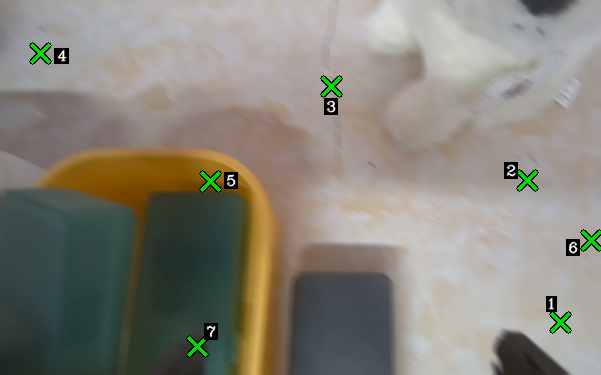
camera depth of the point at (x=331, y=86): 0.292 m
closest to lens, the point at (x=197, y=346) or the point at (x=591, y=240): the point at (x=197, y=346)
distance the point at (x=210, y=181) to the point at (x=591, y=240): 0.283 m
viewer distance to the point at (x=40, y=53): 0.354 m
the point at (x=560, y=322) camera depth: 0.219 m
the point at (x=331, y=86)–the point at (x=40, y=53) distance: 0.282 m
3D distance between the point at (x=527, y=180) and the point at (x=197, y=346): 0.256 m
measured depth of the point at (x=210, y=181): 0.249 m
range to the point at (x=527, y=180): 0.243 m
